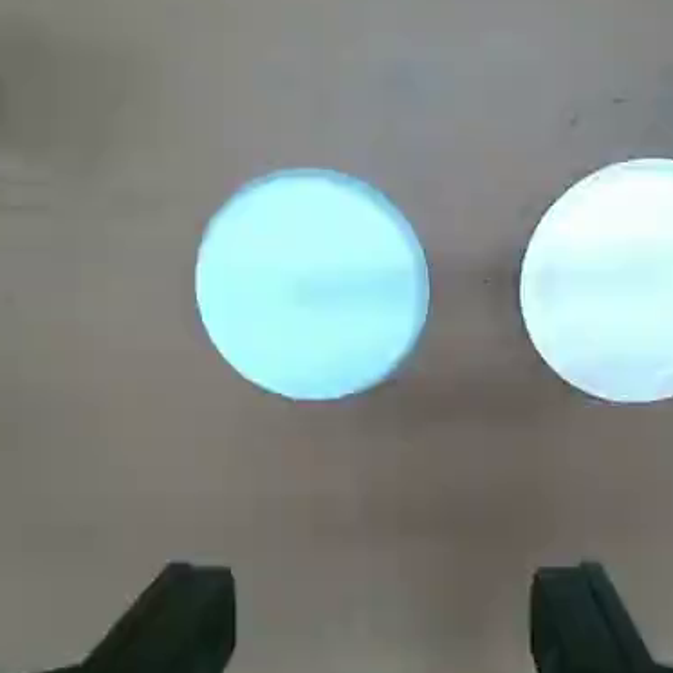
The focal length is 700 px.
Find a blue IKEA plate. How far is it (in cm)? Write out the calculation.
Location: (314, 282)
Edge pixels: (195, 285), (428, 285)
Size in the image = 428 − 195 = 233 px
True size ≈ 17.4 cm
Depth = focal length × true size / size in the image = 700 × 17.4 / 233 = 52.3 cm
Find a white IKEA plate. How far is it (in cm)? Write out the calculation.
Location: (645, 282)
Edge pixels: (644, 159), (644, 401)
Size in the image = 401 − 159 = 242 px
True size ≈ 18.2 cm
Depth = focal length × true size / size in the image = 700 × 18.2 / 242 = 52.6 cm
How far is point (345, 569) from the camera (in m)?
0.617
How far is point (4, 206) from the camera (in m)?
0.531
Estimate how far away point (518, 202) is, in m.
0.526
